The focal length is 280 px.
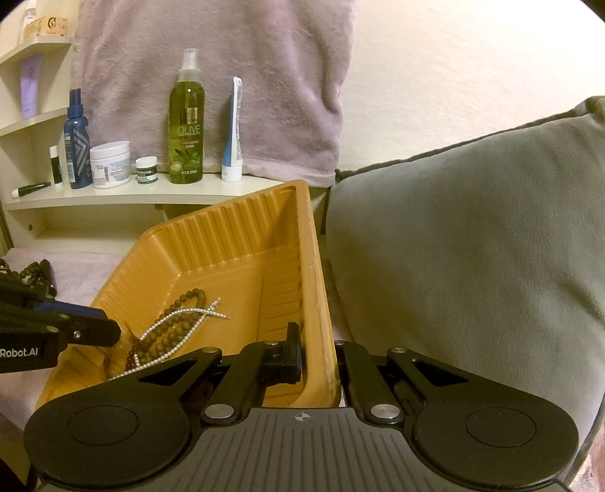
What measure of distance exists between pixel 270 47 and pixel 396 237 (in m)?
0.28

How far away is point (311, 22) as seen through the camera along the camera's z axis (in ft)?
0.87

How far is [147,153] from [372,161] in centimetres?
35.4

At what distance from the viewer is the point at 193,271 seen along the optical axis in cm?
32.4

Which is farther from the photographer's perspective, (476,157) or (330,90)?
(330,90)

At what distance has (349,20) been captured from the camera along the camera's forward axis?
266 mm

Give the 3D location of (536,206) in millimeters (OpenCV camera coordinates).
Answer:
(145, -33, 125)

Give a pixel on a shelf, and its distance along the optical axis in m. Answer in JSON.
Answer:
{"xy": [113, 197], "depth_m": 0.296}

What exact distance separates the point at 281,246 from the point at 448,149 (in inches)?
8.10

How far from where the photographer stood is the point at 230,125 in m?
0.31

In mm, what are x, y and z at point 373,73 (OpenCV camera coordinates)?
(111, -284, 352)

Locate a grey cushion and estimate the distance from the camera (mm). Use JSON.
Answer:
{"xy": [472, 246], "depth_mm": 159}

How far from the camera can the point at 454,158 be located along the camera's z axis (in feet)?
0.64

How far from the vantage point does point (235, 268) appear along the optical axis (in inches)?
12.05

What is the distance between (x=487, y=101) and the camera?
1.217 ft

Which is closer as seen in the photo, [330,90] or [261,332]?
[261,332]

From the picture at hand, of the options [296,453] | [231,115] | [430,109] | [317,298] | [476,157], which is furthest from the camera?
[430,109]

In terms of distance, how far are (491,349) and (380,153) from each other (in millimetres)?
373

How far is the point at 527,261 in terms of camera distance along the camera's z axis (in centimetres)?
12.6
